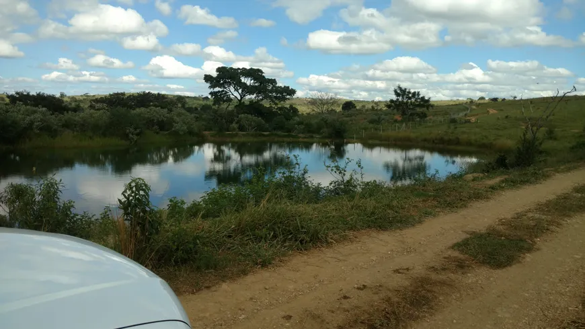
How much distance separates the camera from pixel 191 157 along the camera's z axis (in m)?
25.2

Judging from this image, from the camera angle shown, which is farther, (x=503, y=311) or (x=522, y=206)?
(x=522, y=206)

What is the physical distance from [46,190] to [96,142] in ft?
82.3

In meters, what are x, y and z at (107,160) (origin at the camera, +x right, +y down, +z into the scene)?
(-9.90, -0.22, 22.67)

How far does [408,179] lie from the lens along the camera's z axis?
14.4 m

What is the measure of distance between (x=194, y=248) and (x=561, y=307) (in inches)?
130

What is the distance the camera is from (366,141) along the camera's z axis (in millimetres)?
37406

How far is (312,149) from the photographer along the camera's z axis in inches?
1204

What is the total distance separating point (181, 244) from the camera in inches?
165

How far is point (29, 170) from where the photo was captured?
1800 centimetres

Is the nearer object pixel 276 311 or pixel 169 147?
pixel 276 311

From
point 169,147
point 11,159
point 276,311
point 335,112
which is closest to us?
point 276,311

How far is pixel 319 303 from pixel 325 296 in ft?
0.46

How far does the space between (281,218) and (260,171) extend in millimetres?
2867

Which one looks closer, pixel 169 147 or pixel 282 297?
pixel 282 297

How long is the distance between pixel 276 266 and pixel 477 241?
2.48m

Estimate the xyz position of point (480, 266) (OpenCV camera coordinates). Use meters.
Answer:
(1.91, 1.03, 4.30)

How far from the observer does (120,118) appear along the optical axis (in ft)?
101

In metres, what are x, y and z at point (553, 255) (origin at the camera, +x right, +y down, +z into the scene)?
(2.89, 1.01, 4.68)

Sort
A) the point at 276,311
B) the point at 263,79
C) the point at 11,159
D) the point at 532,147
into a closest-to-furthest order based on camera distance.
the point at 276,311 → the point at 532,147 → the point at 11,159 → the point at 263,79

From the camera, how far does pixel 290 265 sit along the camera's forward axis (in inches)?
169

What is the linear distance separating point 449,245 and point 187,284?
3.06m

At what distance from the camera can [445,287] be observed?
3.75 meters
